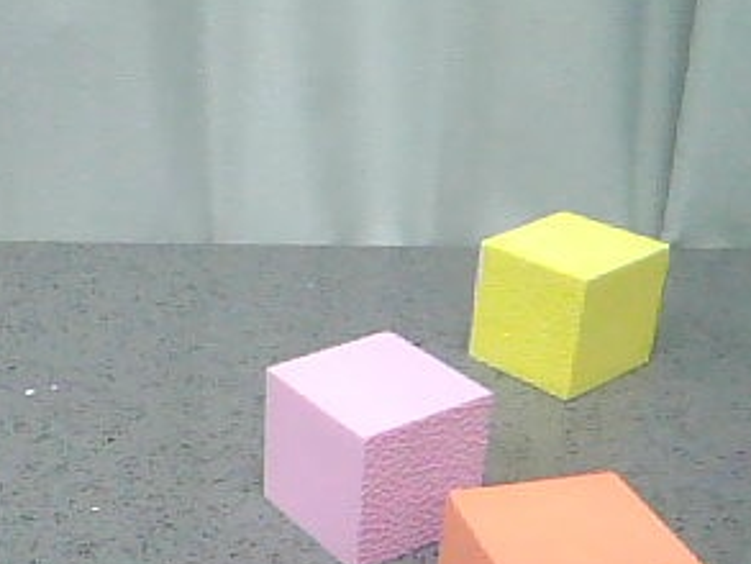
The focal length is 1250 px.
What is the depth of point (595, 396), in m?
0.58
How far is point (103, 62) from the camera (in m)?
0.69
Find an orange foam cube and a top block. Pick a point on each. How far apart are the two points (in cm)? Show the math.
Orange foam cube: pixel (544, 557), depth: about 37.2 cm
Top block: pixel (567, 288), depth: about 55.1 cm
Difference in the image plane: about 11.8 cm
Depth difference = 55.1 - 37.2 = 17.9 cm
Total distance = sqrt(difference in the image plane^2 + depth difference^2) = sqrt(11.8^2 + 17.9^2) = 21.4 cm
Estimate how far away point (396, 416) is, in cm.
44.6
